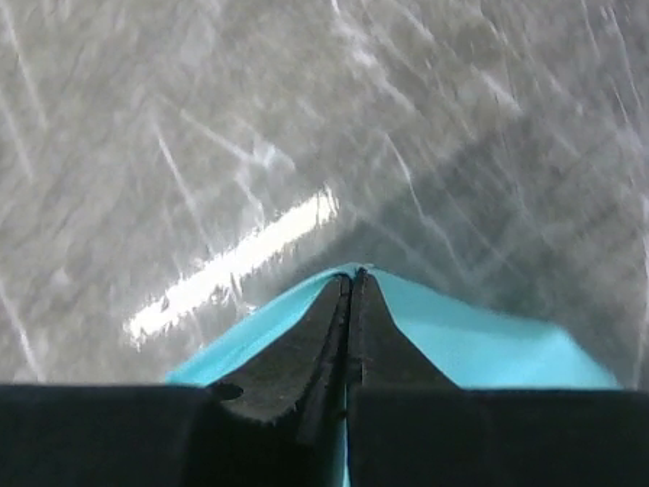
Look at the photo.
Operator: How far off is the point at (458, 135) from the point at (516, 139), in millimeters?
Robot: 23
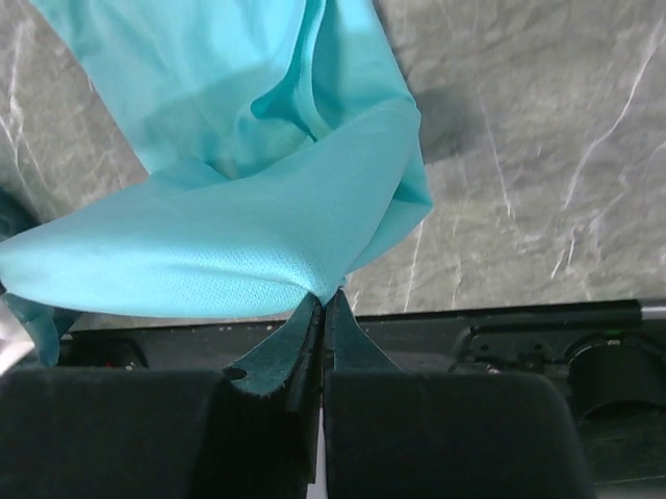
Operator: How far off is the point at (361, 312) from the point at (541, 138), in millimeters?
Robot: 203
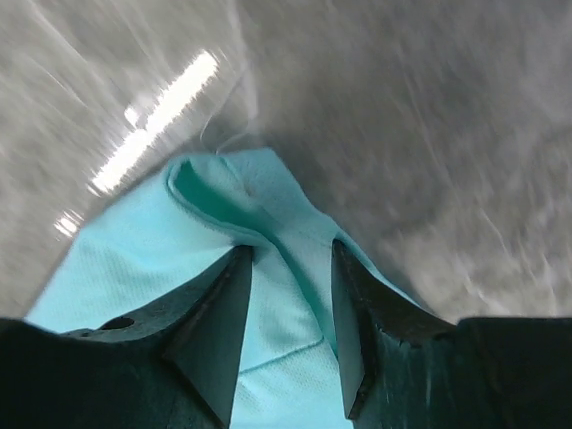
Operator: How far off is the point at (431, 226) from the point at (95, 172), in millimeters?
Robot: 122
